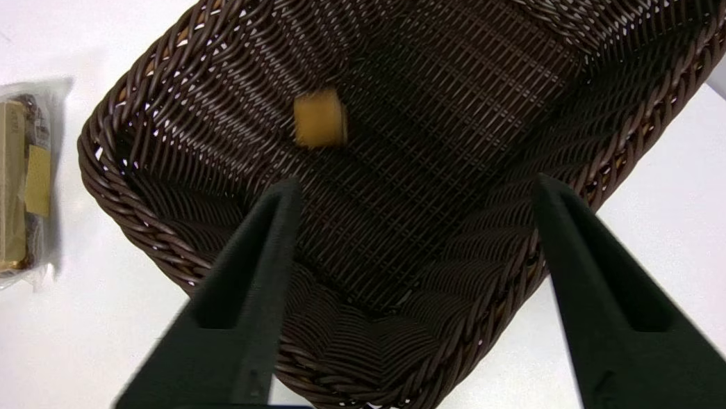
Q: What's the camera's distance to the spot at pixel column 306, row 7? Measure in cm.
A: Approximately 29.5 cm.
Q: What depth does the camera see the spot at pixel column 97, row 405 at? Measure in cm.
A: Somewhere near 29.1 cm.
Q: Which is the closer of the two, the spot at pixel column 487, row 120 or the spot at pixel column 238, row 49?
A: Closer: the spot at pixel column 238, row 49
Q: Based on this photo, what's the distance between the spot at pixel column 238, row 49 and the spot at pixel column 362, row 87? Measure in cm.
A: Estimated: 9.6 cm.
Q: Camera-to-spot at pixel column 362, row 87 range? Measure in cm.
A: Close to 33.7 cm.
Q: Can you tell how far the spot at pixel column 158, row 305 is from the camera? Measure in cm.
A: Maybe 30.6 cm.
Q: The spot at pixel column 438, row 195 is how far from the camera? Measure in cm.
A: The depth is 31.7 cm.
